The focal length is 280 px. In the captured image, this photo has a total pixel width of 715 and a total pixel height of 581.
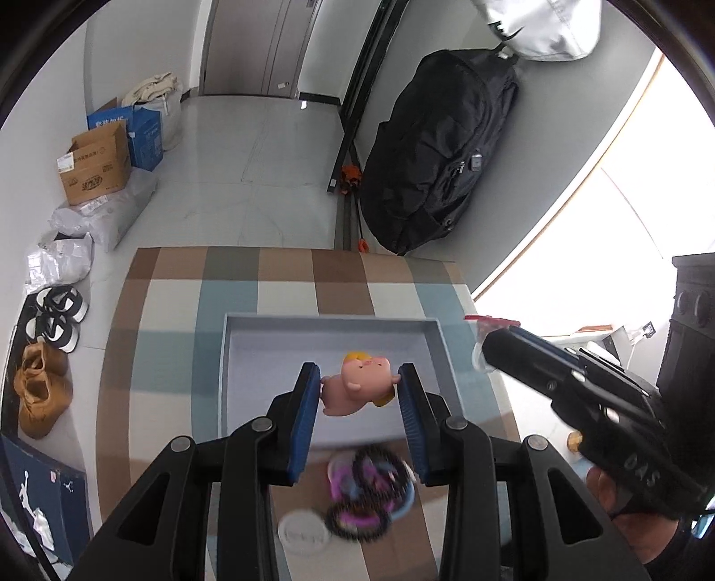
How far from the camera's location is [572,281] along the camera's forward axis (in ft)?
1.741

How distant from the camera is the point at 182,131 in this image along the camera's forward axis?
1.128 metres

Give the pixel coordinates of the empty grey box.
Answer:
(232, 357)

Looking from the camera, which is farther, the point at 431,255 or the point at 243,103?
the point at 243,103

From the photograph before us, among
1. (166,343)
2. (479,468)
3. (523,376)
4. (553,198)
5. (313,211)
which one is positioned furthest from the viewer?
(313,211)

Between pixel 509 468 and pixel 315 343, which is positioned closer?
pixel 509 468

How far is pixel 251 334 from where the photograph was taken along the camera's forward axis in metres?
0.217

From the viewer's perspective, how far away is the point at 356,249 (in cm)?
93.5

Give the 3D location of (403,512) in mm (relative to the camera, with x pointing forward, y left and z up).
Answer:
(187, -40, -180)

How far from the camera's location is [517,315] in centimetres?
63.4

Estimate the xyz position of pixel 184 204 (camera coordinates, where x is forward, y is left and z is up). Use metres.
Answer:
(0.859, 0.665, 0.389)

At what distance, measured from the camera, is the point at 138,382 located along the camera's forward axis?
18.4 centimetres

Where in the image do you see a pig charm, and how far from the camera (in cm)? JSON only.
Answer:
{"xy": [358, 389], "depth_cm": 10.5}

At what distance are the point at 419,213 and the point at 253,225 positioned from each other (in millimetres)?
647

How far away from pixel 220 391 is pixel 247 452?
0.372ft

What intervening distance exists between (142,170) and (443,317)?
118.9cm

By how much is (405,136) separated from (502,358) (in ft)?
1.504

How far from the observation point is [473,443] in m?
0.066

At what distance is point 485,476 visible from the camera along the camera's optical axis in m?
0.053
